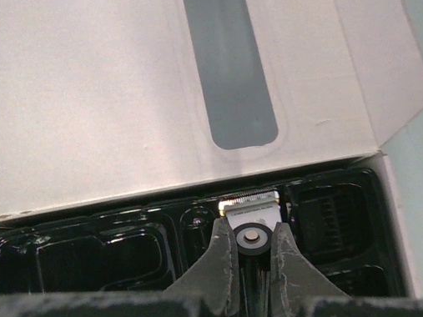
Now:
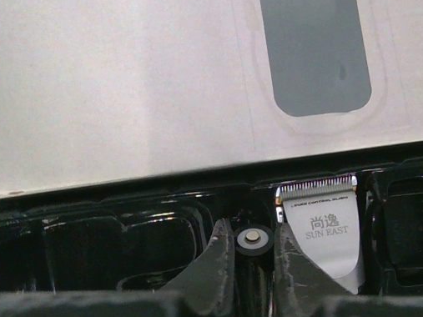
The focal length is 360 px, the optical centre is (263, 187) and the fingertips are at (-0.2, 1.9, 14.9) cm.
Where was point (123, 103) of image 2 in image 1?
[106, 145]
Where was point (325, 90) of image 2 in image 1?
[247, 131]
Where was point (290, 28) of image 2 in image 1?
[220, 92]
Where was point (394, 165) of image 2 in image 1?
[300, 179]
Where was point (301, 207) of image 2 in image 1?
[239, 215]
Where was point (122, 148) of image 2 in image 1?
[105, 176]
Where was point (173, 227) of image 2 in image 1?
[141, 241]
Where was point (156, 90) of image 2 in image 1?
[129, 135]
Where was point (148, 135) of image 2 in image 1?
[124, 166]
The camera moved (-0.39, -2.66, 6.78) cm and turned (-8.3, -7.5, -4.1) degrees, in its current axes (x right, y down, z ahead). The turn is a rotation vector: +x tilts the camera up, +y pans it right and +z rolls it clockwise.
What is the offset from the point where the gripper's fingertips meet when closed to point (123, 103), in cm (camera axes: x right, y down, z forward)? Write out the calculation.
Match in image 1: (106, 145)
Lens distortion: small
Without the rotation = (106, 145) rotated by (8.3, 7.5, 4.1) degrees = (161, 85)
Parallax in x = 161 - 123 = 38 px
Pixels from centre = 161 - 263 = -102 px
Depth = (focal length * move right - pixels from centre * move ahead) / parallax = (360 * (-0.39) - (-102) * 6.78) / 38 = (-140.4 - (-691.56)) / 38 = 551.16 / 38 = 14.5 cm
Right of the camera = (x - centre x) * depth / focal length = (123 - 263) * 14.5 / 360 = -5.6 cm
Down from the camera = (y - centre y) * depth / focal length = (103 - 187) * 14.5 / 360 = -3.4 cm
From the fingertips = (right, down, depth) - fingertips = (-5.6, -3.4, 14.5) - (-0.2, 1.9, 14.9) = (-5.4, -5.3, -0.4) cm
Would closing now pinch that exact spot? no
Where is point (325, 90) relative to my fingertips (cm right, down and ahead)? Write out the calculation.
Match in image 1: (247, 131)
Lens distortion: small
Without the rotation = (247, 131) rotated by (8.3, 7.5, 4.1) degrees = (301, 76)
Parallax in x = 301 - 325 = -24 px
Pixels from centre = 301 - 263 = 38 px
Depth = (focal length * move right - pixels from centre * move ahead) / parallax = (360 * (-0.39) - 38 * 6.78) / (-24) = (-140.4 - 257.64) / (-24) = -398.04 / (-24) = 16.6 cm
Right of the camera = (x - centre x) * depth / focal length = (325 - 263) * 16.6 / 360 = 2.9 cm
Down from the camera = (y - centre y) * depth / focal length = (90 - 187) * 16.6 / 360 = -4.5 cm
From the fingertips = (right, down, depth) - fingertips = (2.9, -4.5, 16.6) - (-0.2, 1.9, 14.9) = (3.1, -6.4, 1.7) cm
Would closing now pinch that exact spot? no
